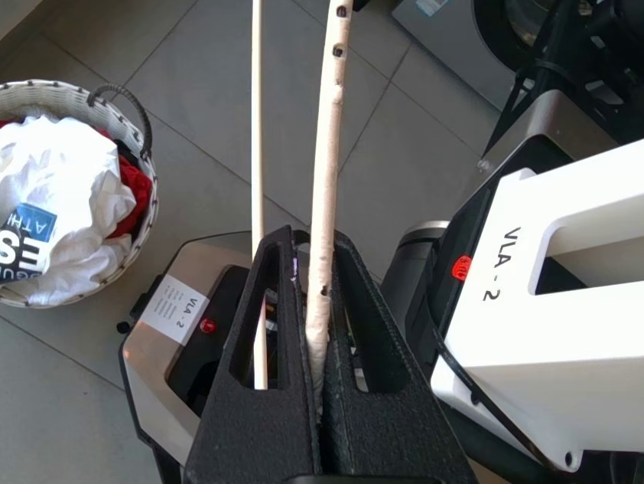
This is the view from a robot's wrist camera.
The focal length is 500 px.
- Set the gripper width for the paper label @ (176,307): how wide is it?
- 9.8 centimeters
